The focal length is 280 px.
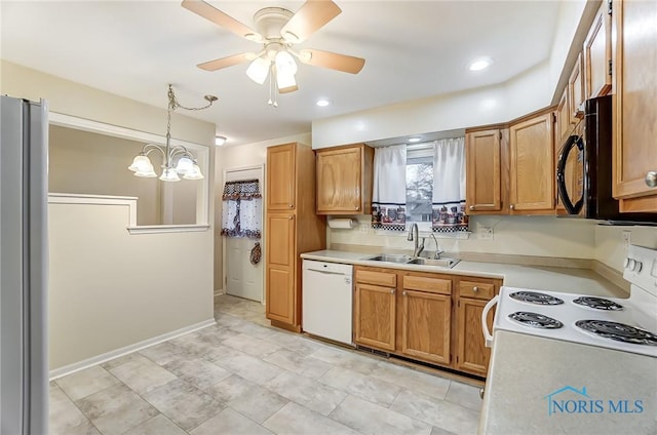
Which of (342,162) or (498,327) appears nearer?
(498,327)

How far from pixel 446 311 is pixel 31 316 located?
97.4 inches

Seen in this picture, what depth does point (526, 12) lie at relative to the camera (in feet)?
5.25

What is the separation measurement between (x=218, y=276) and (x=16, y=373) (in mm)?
4296

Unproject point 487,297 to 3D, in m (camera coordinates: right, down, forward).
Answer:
(1.24, 0.62, 2.23)

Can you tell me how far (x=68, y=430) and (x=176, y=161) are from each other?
2.72 metres

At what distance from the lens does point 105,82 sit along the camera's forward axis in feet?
8.18

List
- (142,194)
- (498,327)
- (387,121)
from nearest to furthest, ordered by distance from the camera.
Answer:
(498,327) < (387,121) < (142,194)

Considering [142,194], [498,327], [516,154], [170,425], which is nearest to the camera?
[498,327]

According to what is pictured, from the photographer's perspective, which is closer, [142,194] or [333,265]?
[333,265]

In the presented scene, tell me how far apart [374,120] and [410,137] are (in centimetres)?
43

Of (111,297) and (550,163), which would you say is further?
(111,297)

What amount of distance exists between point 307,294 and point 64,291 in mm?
2164

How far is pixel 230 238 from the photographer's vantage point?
16.0ft

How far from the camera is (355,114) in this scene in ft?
10.5

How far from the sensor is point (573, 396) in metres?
0.70

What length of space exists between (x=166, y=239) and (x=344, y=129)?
2320 mm

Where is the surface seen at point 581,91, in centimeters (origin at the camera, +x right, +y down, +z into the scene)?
(122, -61, 138)

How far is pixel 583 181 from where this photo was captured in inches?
38.4

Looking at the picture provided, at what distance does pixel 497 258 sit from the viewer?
271cm

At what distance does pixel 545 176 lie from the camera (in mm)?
2107

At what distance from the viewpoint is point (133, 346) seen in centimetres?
283

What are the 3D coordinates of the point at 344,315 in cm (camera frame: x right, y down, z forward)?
(16, 100, 292)
